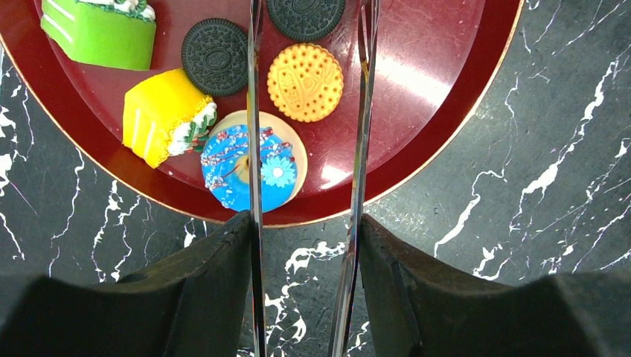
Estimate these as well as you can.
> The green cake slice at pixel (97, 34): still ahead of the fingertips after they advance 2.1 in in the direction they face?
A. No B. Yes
B
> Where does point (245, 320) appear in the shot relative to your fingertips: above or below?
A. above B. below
B
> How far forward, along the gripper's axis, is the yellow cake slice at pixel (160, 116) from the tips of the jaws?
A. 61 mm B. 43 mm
A
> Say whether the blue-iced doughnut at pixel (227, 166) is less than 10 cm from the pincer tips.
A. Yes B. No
A
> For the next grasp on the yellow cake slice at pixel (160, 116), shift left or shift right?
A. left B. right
A
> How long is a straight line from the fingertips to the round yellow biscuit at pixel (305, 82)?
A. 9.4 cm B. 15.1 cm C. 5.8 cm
A
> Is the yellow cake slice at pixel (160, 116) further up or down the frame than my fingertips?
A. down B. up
B
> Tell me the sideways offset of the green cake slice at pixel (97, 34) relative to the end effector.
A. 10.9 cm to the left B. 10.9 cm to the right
A
